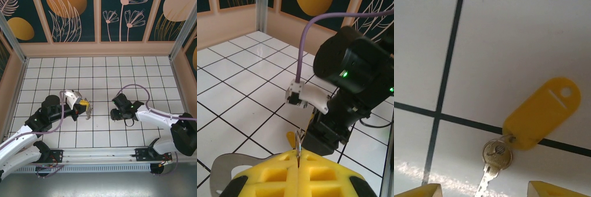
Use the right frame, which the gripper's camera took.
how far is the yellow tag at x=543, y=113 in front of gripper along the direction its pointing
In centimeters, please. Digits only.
4.5

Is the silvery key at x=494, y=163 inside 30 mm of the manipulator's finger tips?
No.

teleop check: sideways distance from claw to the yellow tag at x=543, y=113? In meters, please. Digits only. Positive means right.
0.033

